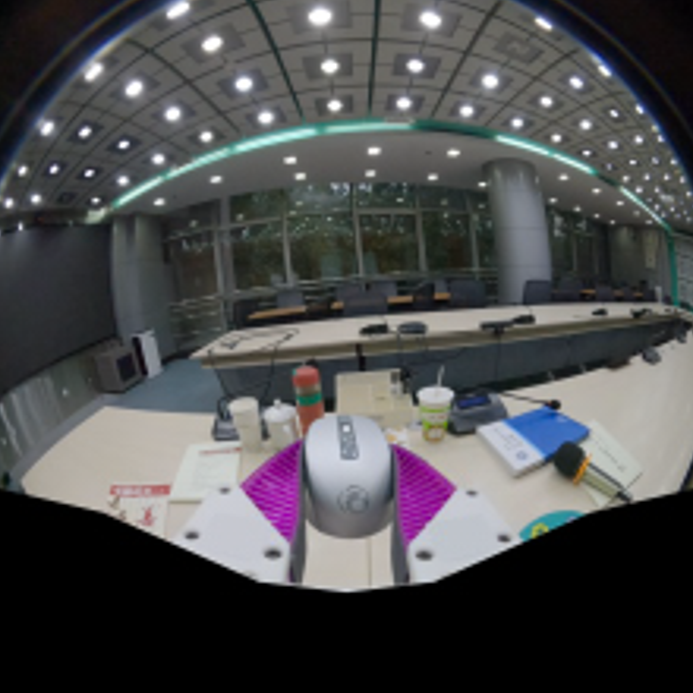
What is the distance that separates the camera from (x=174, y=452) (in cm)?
67.8

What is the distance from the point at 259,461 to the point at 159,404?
2902 millimetres

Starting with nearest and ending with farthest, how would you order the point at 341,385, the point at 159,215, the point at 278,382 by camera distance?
the point at 341,385
the point at 278,382
the point at 159,215

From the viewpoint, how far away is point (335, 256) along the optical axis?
5225 mm

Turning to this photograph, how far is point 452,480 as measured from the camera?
52.3 centimetres

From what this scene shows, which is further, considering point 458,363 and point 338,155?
point 338,155

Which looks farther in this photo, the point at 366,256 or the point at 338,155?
the point at 366,256

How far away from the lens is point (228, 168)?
10.276ft

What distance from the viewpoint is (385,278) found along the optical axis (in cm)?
544.1

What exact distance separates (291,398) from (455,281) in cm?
233.5

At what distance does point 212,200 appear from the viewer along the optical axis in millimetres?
4553

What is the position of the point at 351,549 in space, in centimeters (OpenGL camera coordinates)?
(0.8, -35.3, -38.1)

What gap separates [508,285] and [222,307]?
5.209 metres

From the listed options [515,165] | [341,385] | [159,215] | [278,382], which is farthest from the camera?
[159,215]

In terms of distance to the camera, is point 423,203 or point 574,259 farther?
point 574,259

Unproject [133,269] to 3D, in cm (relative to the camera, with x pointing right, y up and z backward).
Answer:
(-386.1, 138.1, -371.1)

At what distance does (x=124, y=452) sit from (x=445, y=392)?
3.378 ft

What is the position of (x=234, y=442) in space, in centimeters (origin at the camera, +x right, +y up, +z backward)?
(-32.7, -28.2, -72.6)

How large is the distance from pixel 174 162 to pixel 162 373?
3.374 m

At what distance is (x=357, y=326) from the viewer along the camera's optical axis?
90.55 inches

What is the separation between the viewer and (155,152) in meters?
1.999

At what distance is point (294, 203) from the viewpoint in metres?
4.848

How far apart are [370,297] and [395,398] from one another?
7.068 feet
